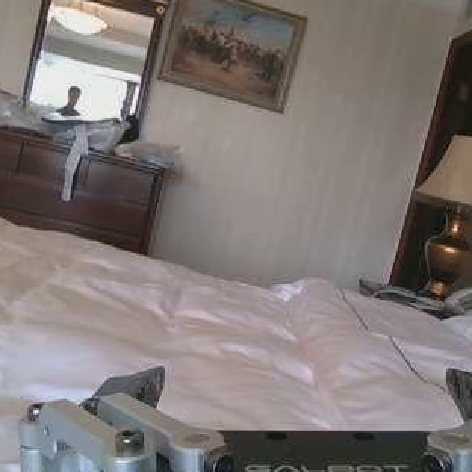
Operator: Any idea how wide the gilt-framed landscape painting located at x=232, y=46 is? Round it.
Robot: In reality, the gilt-framed landscape painting located at x=232, y=46 is 0.8 metres wide.
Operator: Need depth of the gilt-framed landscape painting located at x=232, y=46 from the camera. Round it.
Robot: The depth at the gilt-framed landscape painting located at x=232, y=46 is 3.7 metres.
